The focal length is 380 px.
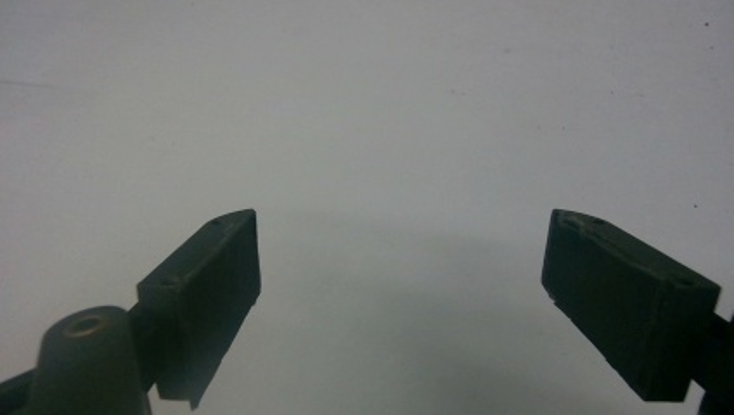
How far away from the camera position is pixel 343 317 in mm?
149

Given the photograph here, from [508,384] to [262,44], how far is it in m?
0.256

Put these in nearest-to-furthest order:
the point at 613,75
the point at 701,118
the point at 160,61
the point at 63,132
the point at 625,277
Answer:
the point at 625,277, the point at 701,118, the point at 613,75, the point at 63,132, the point at 160,61

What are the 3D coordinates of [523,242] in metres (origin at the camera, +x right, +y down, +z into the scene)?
(0.067, 0.015, 0.159)

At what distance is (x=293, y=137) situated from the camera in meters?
0.209

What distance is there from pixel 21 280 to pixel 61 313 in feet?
0.107

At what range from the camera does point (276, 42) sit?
0.266 meters

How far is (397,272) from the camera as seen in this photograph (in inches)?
6.20

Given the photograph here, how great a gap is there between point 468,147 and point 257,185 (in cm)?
10.9

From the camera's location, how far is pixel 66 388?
0.047 m

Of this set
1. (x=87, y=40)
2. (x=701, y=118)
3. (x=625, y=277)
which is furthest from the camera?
(x=87, y=40)

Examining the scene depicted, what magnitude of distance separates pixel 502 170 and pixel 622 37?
0.444ft

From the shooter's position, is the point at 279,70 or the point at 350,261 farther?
the point at 279,70

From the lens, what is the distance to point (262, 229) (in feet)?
0.580

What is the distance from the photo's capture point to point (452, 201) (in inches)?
6.88

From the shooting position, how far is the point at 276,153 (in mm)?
204

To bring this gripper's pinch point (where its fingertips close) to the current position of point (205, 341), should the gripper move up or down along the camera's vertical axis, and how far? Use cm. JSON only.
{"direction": "down", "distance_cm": 1.9}

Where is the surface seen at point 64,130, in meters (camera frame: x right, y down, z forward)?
(-0.189, -0.048, 0.234)

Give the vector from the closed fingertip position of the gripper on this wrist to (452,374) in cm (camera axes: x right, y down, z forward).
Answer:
(2.2, 5.3, 2.1)

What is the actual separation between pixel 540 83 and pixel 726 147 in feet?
0.295

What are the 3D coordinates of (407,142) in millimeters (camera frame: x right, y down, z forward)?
(22, -34, 198)

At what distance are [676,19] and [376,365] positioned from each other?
0.905ft

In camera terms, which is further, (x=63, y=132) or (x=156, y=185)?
(x=63, y=132)

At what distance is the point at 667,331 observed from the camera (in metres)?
0.065

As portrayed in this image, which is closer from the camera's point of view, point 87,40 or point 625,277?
point 625,277

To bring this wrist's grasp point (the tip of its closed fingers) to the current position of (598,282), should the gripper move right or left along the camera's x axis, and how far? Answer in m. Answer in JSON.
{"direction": "right", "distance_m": 0.040}

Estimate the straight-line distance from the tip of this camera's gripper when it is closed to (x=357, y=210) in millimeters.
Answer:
66
